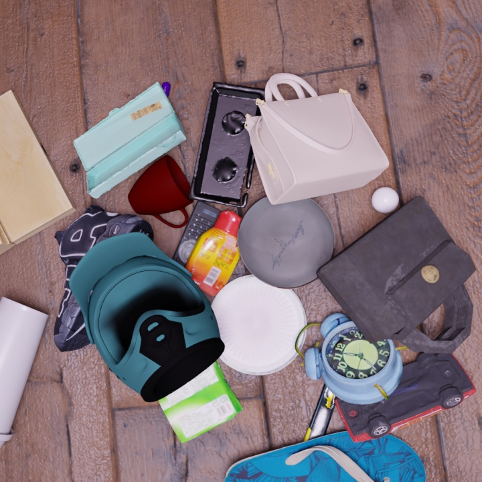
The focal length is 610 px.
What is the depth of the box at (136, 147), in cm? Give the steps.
Edges: (83, 168), (173, 108)
True span ≈ 18.0 cm
Span in pixels = √((173 - 83)² + (168 - 108)²) = 108 px
Distance from the camera = focal length × true span / span in pixels = 610 × 18.0 / 108 = 101.7 cm
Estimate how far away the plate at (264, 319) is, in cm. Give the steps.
Edges: (253, 275), (253, 375)
True span ≈ 15.8 cm
Span in pixels = 375 - 275 = 100 px
Distance from the camera = focal length × true span / span in pixels = 610 × 15.8 / 100 = 96.4 cm
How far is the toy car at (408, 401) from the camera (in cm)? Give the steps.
Edges: (346, 428), (462, 367)
True span ≈ 19.0 cm
Span in pixels = √((462 - 346)² + (428 - 367)²) = 131 px
Distance from the camera = focal length × true span / span in pixels = 610 × 19.0 / 131 = 88.5 cm
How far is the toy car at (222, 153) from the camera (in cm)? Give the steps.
Edges: (239, 85), (217, 203)
True span ≈ 19.2 cm
Span in pixels = √((239 - 217)² + (203 - 85)²) = 120 px
Distance from the camera = focal length × true span / span in pixels = 610 × 19.2 / 120 = 97.6 cm
